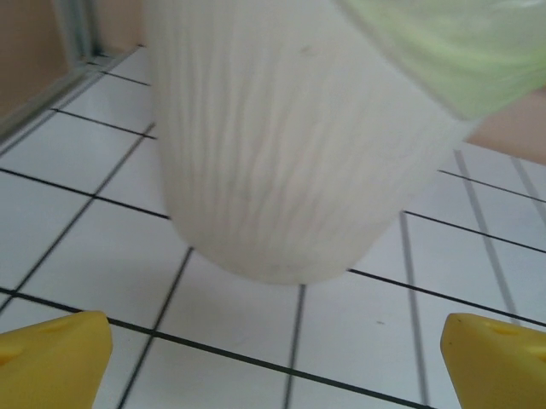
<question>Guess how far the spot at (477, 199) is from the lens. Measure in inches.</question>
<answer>The depth is 16.5 in.</answer>
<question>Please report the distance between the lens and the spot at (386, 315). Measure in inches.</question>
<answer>About 11.0 in from the camera.</answer>
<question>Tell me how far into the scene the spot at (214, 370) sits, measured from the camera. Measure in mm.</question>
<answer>224 mm, roughly.</answer>
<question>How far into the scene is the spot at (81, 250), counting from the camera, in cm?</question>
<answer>26.3 cm, roughly.</answer>
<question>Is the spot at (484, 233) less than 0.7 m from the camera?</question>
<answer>yes</answer>
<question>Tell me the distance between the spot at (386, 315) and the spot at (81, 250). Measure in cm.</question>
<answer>Straight line: 25.2 cm.</answer>
